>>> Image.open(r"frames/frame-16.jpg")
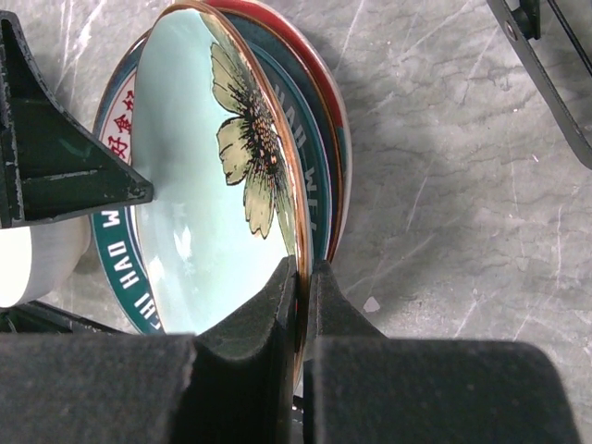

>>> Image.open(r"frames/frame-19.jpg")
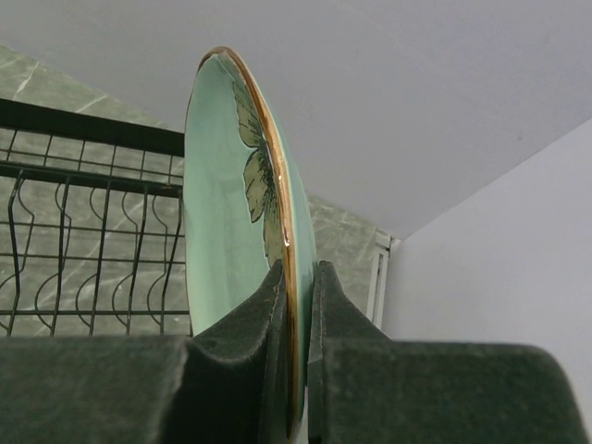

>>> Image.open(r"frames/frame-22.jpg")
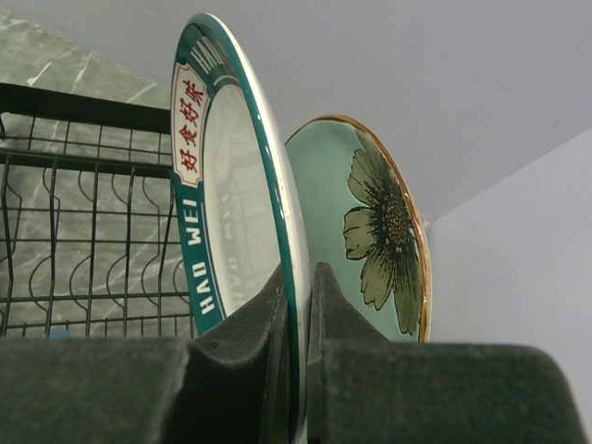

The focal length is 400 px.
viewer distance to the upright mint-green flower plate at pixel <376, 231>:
21cm
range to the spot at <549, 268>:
48cm
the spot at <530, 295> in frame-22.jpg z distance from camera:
49cm
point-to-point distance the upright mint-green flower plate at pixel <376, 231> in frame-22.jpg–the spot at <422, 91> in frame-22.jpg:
39cm
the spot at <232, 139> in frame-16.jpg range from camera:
20cm
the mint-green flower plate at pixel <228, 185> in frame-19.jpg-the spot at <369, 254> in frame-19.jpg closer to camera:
the mint-green flower plate at pixel <228, 185> in frame-19.jpg
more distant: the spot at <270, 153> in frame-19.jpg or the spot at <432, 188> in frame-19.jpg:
the spot at <432, 188> in frame-19.jpg
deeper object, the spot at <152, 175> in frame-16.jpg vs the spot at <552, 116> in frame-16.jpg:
the spot at <152, 175> in frame-16.jpg
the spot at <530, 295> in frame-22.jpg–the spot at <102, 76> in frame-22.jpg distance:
65cm
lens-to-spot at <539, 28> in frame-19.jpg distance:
38cm
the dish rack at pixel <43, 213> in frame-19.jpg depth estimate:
49cm
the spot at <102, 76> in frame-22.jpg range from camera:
58cm
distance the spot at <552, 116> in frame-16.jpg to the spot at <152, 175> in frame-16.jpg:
23cm
